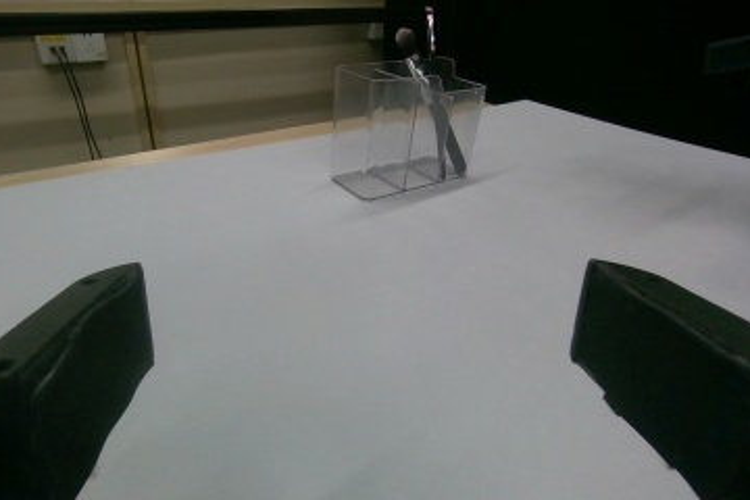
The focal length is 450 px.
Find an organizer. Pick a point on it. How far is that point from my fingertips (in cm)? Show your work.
Where the fingertips would meet: at (355, 280), depth: about 11.4 cm
Organizer: at (407, 115), depth: about 36.2 cm
Forward = object depth - fingertip depth = 36.2 - 11.4 = 24.8 cm
Right of the fingertips: about 6.2 cm
Down from the fingertips: about -11.5 cm
Straight-line distance = sqrt(forward^2 + right^2 + down^2) = sqrt(24.8^2 + 6.2^2 + (-11.5)^2) = 28.0 cm
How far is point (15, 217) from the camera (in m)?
0.34
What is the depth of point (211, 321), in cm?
25.2
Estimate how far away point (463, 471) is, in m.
0.18
